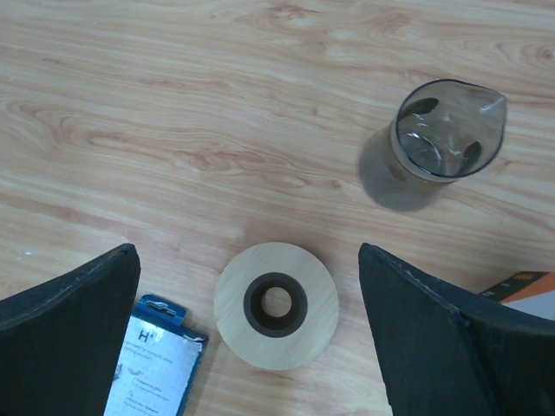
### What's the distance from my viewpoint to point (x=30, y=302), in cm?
~8.2 centimeters

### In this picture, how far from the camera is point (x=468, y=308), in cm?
~8.3 centimeters

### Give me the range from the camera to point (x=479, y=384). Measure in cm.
~7.1 centimeters

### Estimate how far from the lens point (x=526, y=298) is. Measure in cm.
~30.6 centimeters

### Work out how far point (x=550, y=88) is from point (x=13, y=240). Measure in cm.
~60.4 centimeters

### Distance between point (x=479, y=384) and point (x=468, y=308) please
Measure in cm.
~1.7 centimeters

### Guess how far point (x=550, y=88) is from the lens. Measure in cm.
~39.6 centimeters

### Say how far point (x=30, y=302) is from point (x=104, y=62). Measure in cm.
~42.8 centimeters

